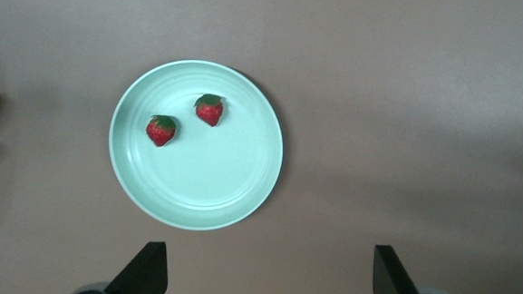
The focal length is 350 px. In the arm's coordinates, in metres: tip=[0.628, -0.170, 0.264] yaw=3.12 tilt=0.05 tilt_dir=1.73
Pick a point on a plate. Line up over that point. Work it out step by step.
Plate: at (210, 177)
Going straight down, the gripper lands at: (281, 157)
Gap right in the image ~ -0.086 m
Gap up in the image ~ -0.027 m
Image right, in the arm's axes = (cos(yaw), sin(yaw)) = (cos(3.12), sin(3.12)) = (-1.000, 0.022)
Image up, in the arm's axes = (-sin(yaw), cos(yaw)) = (-0.022, -1.000)
Move = gap right * image right + gap up * image up = -0.086 * (-1.000, 0.022) + (-0.027) * (-0.022, -1.000) = (0.087, 0.025) m
New position = tip + move = (0.628, -0.170) + (0.087, 0.025) = (0.715, -0.145) m
Length of the move = sqrt(0.087**2 + 0.025**2) = 0.091 m
Lined up before the move (within 0.02 m)? 0.091 >= 0.02, so no
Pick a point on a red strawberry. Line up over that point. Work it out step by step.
Red strawberry: at (159, 130)
Going straight down, the gripper lands at: (281, 157)
Gap right in the image ~ -0.136 m
Gap up in the image ~ 0.034 m
Image right, in the arm's axes = (cos(yaw), sin(yaw)) = (cos(3.12), sin(3.12)) = (-1.000, 0.022)
Image up, in the arm's axes = (-sin(yaw), cos(yaw)) = (-0.022, -1.000)
Move = gap right * image right + gap up * image up = -0.136 * (-1.000, 0.022) + 0.034 * (-0.022, -1.000) = (0.135, -0.037) m
New position = tip + move = (0.628, -0.170) + (0.135, -0.037) = (0.763, -0.207) m
Length of the move = sqrt(0.135**2 + (-0.037)**2) = 0.140 m
Lined up before the move (within 0.02 m)? 0.140 >= 0.02, so no
